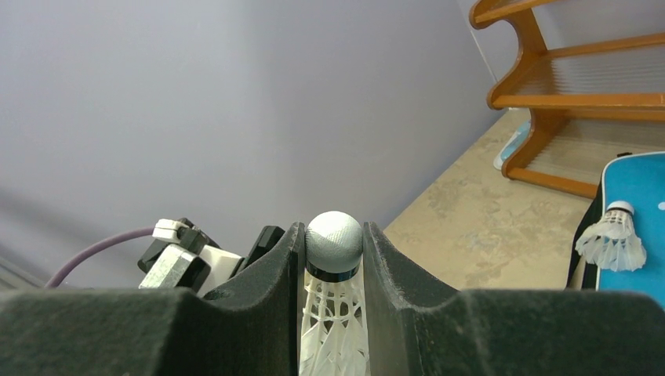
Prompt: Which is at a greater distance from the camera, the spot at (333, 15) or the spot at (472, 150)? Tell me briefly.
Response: The farther one is the spot at (472, 150).

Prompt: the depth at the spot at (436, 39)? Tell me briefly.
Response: 0.763 m, roughly.

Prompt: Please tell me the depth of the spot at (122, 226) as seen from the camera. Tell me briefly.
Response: Somewhere near 0.660 m.

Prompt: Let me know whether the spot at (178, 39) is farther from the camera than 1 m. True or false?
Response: false

